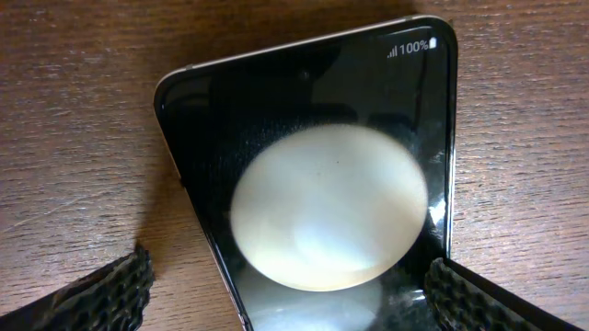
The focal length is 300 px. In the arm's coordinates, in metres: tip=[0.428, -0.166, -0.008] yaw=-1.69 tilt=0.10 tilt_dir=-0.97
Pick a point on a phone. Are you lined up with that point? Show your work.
Phone: at (366, 76)
Going straight down, the gripper lands at: (292, 271)
Error right in the picture ≈ 0.017 m
Error up in the picture ≈ 0.060 m
Picture right, in the arm's axes = (cos(yaw), sin(yaw)) = (cos(-1.69), sin(-1.69)) = (-0.119, -0.993)
Picture up, in the arm's axes = (-sin(yaw), cos(yaw)) = (0.993, -0.119)
Move = error right × picture right + error up × picture up = 0.017 × (-0.119, -0.993) + 0.060 × (0.993, -0.119) = (0.058, -0.024) m
Goal = tip + move = (0.428, -0.166) + (0.058, -0.024) = (0.486, -0.190) m
Distance to move = √(0.058² + (-0.024)²) = 0.063 m
Lined up (within 0.02 m)? 0.063 ≥ 0.02, so no
